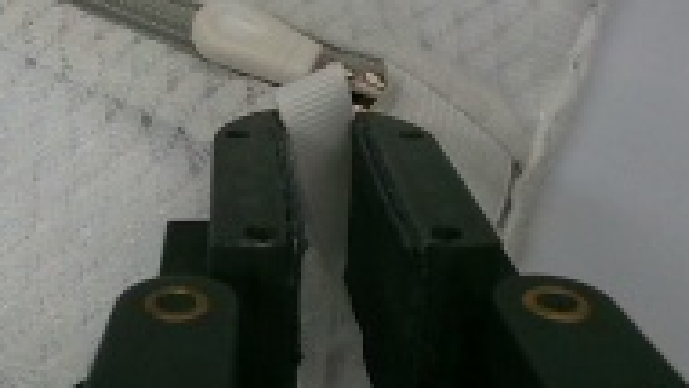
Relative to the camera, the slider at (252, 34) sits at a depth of 12.6 centimeters.
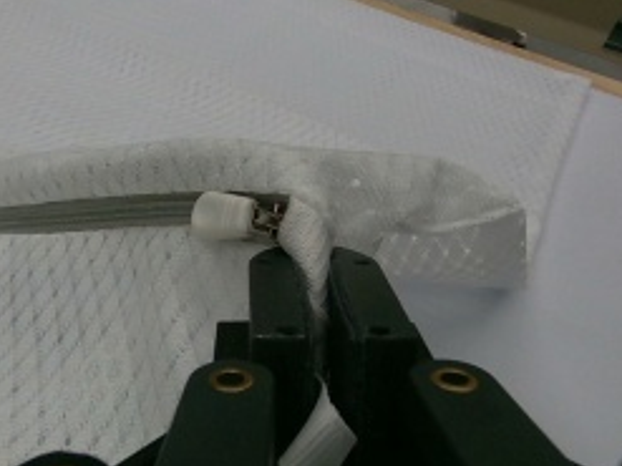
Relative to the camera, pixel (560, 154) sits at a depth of 31.8 centimeters.
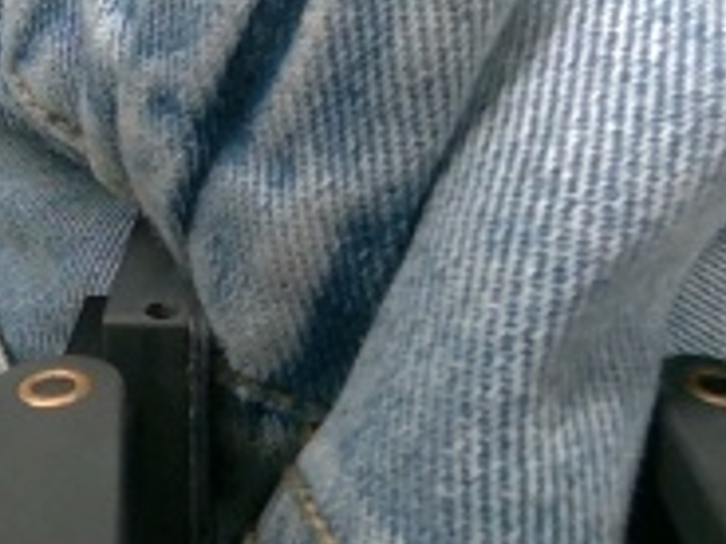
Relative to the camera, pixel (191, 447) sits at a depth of 8.0 centimeters.
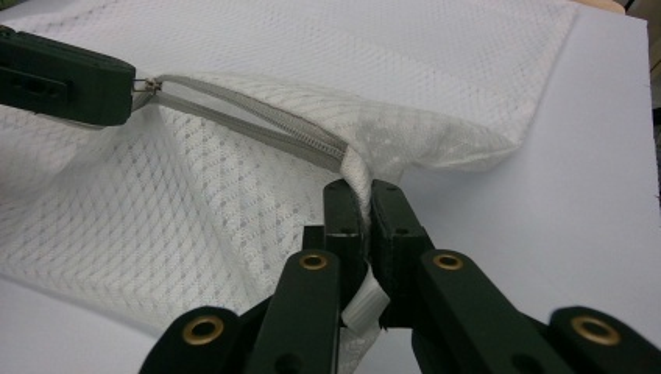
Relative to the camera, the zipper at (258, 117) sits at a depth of 13.6 centimeters.
